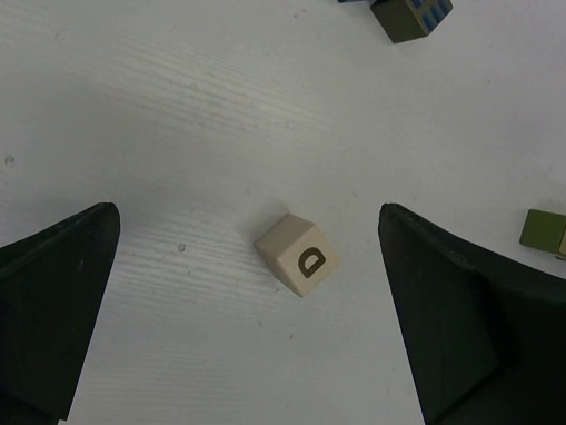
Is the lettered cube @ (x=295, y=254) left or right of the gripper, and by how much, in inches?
right: 0.9 inches

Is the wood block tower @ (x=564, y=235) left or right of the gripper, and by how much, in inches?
right: 9.1 inches

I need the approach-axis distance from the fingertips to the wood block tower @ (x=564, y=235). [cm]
9.1 centimetres

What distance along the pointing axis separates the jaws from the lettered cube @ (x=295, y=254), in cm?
3.5 centimetres

